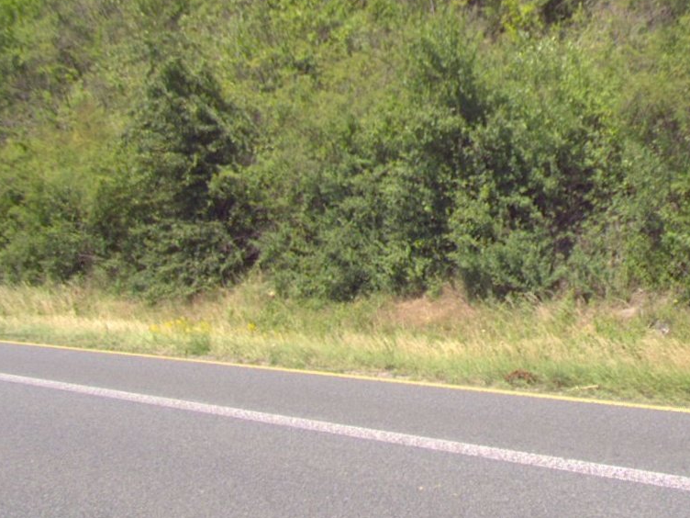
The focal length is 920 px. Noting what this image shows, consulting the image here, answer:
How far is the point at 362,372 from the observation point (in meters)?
12.3

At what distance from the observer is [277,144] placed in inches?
725

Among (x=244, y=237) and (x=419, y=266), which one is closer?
(x=419, y=266)

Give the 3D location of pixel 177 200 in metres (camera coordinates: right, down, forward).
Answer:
(-3.65, -1.24, 20.34)

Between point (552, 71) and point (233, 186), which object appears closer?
point (552, 71)

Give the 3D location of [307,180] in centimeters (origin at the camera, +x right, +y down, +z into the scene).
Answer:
(-70, -149, 1793)

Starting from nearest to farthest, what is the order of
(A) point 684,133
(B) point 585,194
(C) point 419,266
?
(A) point 684,133, (B) point 585,194, (C) point 419,266

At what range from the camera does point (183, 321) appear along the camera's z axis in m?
18.1

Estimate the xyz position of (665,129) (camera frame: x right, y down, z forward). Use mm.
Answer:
(5478, -2155, 15321)

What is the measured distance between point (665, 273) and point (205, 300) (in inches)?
400

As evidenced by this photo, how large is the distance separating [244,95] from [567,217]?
8888 millimetres

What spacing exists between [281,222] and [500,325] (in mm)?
6980

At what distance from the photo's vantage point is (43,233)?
23699 millimetres

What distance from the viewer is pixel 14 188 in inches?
954

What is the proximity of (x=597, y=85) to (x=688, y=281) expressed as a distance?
396 centimetres

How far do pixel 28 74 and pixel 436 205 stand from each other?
2484 centimetres

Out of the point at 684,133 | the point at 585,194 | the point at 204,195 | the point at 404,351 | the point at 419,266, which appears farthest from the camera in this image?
the point at 204,195

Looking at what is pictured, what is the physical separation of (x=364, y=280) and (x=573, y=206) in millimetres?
4206

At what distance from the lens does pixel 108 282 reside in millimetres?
22928

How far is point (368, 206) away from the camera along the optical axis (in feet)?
53.8

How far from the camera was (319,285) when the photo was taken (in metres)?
17.8

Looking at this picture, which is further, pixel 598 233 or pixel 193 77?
pixel 193 77

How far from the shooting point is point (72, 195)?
929 inches
